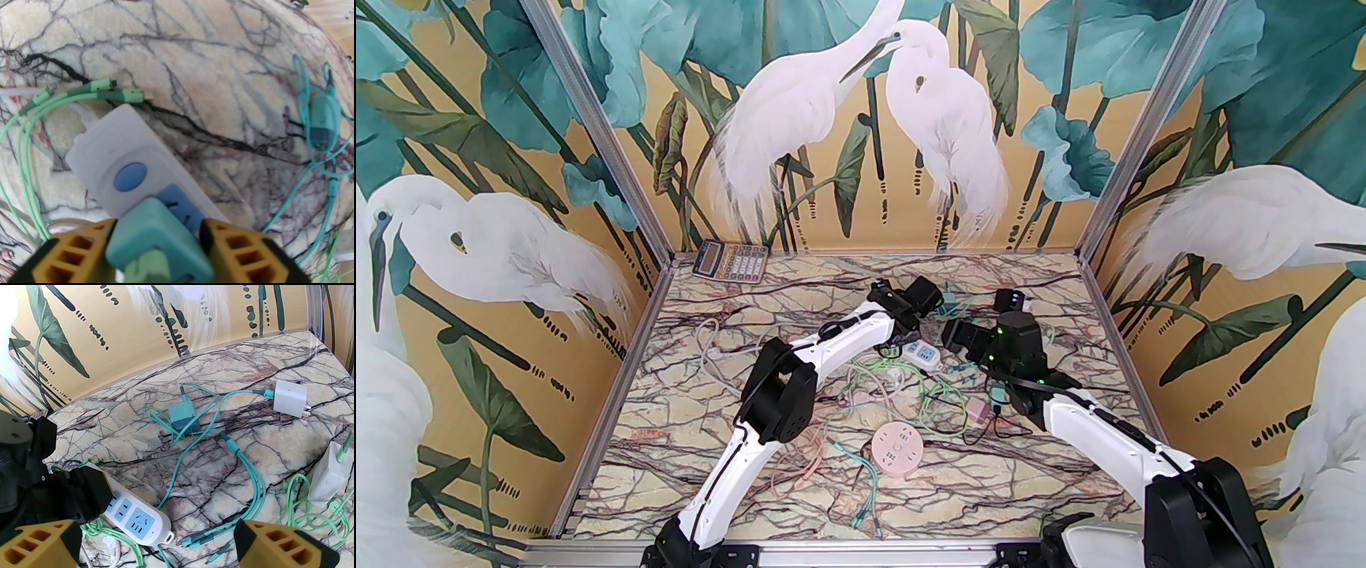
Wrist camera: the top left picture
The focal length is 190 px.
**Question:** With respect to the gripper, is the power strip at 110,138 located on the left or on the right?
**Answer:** Left

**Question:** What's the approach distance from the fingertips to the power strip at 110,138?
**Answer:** 2.7 centimetres

